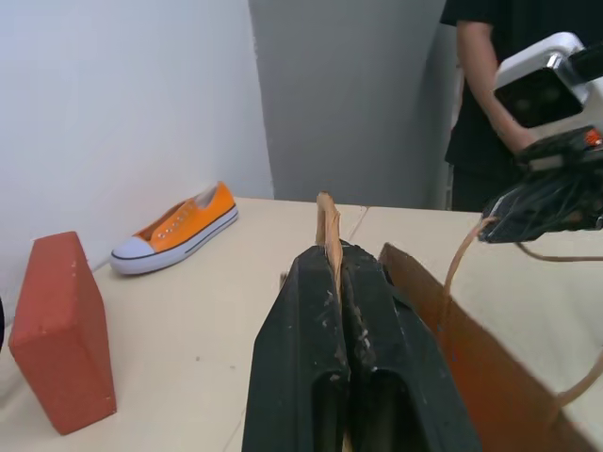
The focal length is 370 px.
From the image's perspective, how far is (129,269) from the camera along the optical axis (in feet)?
1.90

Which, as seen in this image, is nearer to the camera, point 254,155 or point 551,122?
point 551,122

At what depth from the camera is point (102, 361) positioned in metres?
0.38

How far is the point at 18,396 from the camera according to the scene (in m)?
0.40

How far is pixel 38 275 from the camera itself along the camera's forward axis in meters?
0.40

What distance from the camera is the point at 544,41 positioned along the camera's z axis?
0.21 meters

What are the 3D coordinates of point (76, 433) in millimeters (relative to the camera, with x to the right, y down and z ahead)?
(-219, 199, 355)

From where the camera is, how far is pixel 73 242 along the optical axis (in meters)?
0.47

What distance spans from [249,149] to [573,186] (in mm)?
847

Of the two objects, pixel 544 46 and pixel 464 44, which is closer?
pixel 544 46

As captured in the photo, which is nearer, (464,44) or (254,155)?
(464,44)

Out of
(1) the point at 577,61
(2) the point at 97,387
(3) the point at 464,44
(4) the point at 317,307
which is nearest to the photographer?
(4) the point at 317,307

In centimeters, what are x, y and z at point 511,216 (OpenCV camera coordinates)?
(11.6, -0.7, 20.8)

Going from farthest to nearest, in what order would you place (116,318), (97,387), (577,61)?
(116,318), (97,387), (577,61)

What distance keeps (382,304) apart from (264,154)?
1021 mm

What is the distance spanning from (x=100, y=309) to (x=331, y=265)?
502 millimetres

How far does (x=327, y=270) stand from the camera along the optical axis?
0.248 feet

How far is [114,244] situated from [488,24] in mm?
873

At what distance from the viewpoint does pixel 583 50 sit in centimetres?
20.2

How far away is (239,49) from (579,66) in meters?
0.83

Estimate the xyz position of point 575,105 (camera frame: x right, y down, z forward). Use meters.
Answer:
(0.156, -0.071, 0.212)

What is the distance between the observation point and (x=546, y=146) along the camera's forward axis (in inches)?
8.74

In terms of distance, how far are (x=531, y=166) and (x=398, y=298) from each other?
208mm
